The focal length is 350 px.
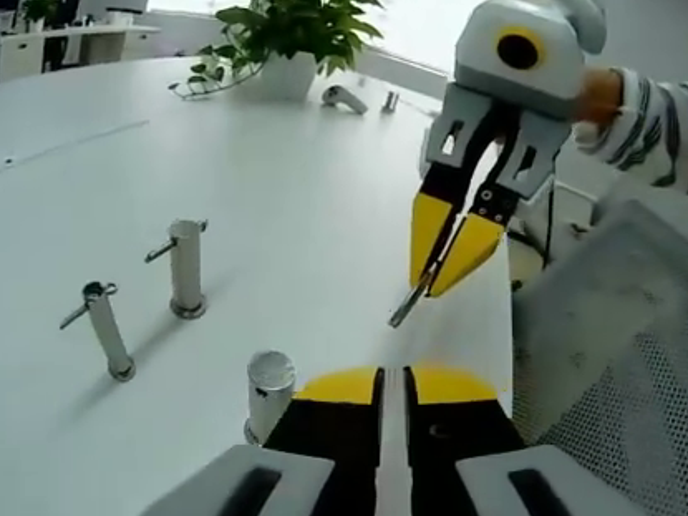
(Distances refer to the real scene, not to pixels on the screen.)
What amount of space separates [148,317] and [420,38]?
2465mm

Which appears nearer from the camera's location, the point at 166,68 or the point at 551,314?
the point at 551,314

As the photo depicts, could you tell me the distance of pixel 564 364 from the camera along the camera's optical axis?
23.6cm

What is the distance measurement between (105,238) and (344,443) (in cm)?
27.5

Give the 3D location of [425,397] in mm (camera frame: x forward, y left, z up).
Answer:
(89, -21, -38)

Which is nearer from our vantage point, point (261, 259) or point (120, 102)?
point (261, 259)

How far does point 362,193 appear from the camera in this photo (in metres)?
0.448

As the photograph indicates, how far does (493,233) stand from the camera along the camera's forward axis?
160mm

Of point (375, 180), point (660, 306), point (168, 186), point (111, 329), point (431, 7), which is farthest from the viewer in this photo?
point (431, 7)

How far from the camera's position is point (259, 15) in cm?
62.6

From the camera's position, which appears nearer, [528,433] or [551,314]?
[528,433]

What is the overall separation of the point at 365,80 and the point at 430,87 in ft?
2.776

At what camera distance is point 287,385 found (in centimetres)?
13.1

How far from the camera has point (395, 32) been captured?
2056mm

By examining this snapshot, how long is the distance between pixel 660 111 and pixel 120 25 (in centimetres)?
368.8

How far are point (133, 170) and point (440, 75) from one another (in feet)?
7.343

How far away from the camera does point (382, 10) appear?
2.004 metres

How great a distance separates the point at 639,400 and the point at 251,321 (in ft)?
0.890

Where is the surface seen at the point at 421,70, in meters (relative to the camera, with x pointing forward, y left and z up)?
(2.096, -0.509, 1.266)

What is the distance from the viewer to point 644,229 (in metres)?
0.220

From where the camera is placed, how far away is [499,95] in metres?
0.176

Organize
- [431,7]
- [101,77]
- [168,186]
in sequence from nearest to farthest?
[168,186], [101,77], [431,7]

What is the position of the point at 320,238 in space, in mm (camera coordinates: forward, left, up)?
(340, 22, 19)
